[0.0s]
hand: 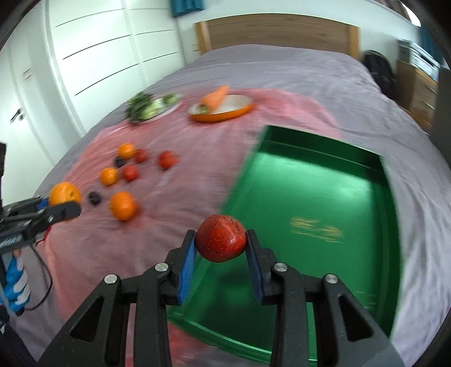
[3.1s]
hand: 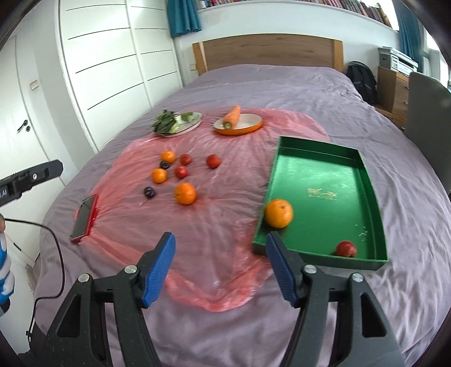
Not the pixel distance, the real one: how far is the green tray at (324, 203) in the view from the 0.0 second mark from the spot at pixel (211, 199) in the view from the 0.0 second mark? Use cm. 14.6 centimetres
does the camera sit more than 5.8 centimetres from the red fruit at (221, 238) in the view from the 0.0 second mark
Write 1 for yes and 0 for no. 1
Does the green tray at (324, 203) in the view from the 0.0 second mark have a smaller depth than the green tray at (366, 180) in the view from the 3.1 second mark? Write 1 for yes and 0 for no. 1
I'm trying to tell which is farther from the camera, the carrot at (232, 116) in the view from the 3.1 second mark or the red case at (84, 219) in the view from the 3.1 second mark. The carrot
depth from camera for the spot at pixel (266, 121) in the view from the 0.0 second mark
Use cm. 32.1 centimetres
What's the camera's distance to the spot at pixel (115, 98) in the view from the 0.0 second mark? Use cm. 98.4 centimetres
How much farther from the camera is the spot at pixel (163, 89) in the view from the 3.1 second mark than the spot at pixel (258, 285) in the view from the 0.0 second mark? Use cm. 143.4 centimetres
